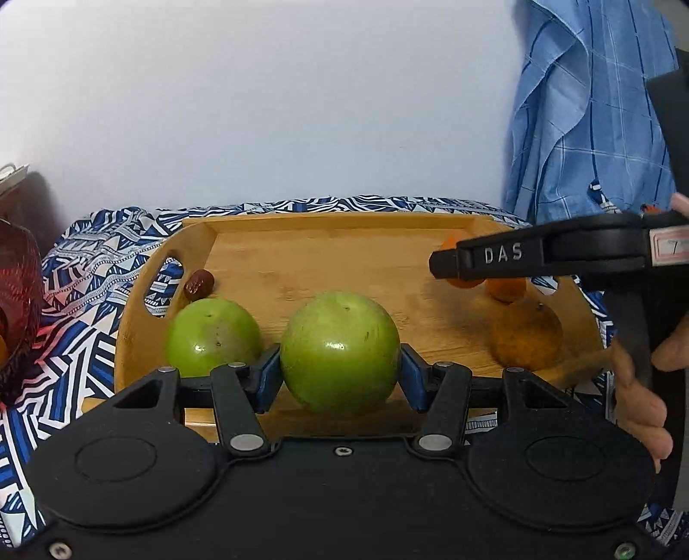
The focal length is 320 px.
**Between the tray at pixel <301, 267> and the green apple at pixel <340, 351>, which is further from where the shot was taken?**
tray

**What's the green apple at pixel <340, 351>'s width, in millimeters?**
48

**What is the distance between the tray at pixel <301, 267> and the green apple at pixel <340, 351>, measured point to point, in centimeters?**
18

